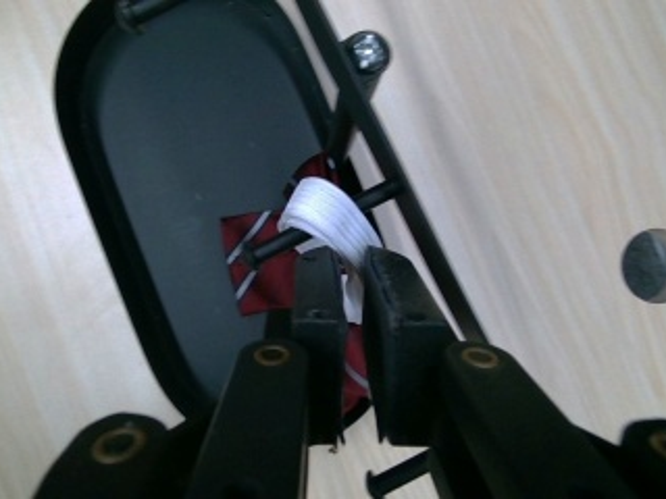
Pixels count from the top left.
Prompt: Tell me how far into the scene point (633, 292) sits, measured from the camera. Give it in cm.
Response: approx. 31.4cm

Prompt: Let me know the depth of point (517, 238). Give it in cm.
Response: approx. 30.6cm

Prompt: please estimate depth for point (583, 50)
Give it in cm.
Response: approx. 31.2cm

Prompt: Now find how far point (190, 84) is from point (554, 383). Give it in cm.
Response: approx. 30.9cm

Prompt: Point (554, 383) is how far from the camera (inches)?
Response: approx. 12.1in

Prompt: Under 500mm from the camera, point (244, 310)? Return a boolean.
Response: true

